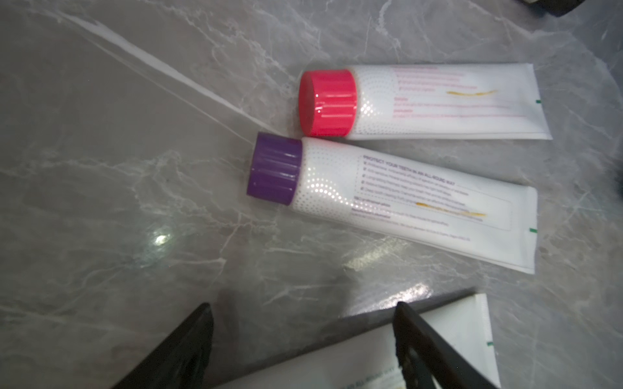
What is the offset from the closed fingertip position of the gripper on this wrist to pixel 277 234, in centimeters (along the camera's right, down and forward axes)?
(-1.4, -3.0, 1.5)

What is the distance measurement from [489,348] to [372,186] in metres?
0.12

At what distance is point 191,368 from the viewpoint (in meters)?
0.08

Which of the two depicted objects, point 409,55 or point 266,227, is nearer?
point 266,227

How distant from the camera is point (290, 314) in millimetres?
108

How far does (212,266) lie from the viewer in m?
0.10

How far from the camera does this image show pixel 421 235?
4.00 inches

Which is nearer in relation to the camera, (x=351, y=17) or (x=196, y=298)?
(x=196, y=298)

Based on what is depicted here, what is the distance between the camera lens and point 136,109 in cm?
10.3

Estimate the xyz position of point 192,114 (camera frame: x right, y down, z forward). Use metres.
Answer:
(-0.055, -0.035, 0.108)

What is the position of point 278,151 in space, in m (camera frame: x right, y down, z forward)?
(-0.011, -0.015, 0.086)

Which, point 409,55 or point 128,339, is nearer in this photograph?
point 128,339

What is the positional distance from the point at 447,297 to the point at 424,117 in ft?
0.31

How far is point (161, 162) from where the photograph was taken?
103mm

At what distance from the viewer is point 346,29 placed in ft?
0.41

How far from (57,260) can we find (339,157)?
12.7cm

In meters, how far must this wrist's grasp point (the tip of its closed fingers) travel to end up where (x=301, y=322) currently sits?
0.02

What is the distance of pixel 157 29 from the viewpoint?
0.354ft

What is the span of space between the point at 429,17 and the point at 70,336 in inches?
9.61

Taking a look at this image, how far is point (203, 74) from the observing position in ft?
0.36

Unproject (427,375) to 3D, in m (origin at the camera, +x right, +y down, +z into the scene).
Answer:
(0.045, 0.063, 0.079)

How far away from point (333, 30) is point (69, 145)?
142mm

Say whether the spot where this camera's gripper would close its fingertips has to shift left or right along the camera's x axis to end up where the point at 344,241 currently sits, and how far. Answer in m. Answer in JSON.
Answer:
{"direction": "right", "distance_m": 0.021}

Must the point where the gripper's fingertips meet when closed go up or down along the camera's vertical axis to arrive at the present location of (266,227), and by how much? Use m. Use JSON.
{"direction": "up", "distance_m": 0.033}

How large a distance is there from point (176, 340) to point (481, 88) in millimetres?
170
